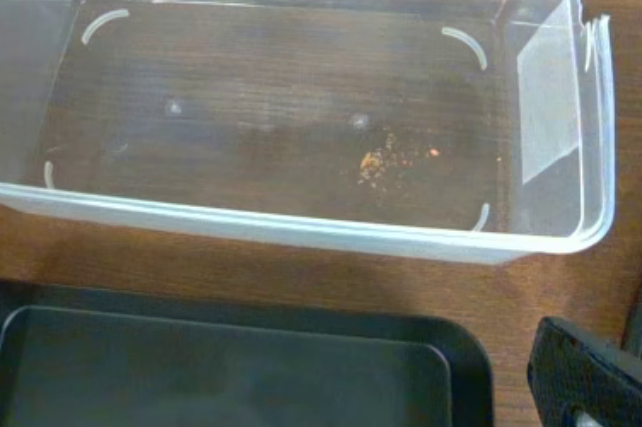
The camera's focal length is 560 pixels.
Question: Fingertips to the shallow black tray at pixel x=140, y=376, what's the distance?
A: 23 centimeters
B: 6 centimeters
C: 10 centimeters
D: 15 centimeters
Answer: A

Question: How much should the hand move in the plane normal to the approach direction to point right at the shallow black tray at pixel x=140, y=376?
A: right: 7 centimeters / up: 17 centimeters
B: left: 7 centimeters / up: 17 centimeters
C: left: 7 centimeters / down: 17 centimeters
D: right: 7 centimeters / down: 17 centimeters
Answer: C

